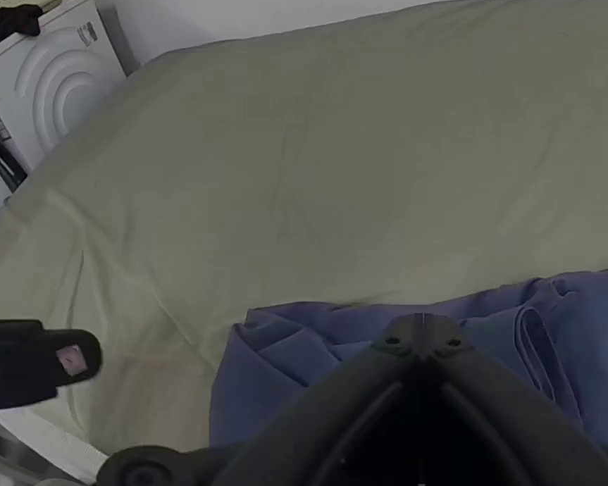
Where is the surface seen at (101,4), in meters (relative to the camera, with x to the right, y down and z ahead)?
(-0.903, -0.868, 1.345)

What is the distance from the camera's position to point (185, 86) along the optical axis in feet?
3.213

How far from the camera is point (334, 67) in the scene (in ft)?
2.522

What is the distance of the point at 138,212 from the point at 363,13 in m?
0.900

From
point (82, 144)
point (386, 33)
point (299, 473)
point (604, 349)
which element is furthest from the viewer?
point (82, 144)

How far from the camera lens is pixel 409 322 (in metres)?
0.104

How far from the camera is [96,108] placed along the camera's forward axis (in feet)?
3.703

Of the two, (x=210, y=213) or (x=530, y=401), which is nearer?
(x=530, y=401)

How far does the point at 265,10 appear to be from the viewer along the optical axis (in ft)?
3.833

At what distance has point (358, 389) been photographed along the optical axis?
8.1 cm

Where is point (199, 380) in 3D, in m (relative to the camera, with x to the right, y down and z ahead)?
(-0.106, 0.135, 0.381)

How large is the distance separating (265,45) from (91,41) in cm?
71.5

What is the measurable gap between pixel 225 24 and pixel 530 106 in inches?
44.81

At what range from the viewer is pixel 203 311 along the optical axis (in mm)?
441

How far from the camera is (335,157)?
542 mm

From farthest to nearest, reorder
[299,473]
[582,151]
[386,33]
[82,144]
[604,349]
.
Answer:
[82,144] → [386,33] → [582,151] → [604,349] → [299,473]

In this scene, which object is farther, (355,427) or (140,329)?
(140,329)

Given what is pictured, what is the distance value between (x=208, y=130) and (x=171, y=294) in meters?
0.376

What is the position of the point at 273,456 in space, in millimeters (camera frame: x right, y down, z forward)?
(-7, 36, 64)

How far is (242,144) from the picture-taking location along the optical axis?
657 mm

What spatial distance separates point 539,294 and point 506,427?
0.732ft

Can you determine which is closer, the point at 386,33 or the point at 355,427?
the point at 355,427

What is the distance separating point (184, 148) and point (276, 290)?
416 millimetres
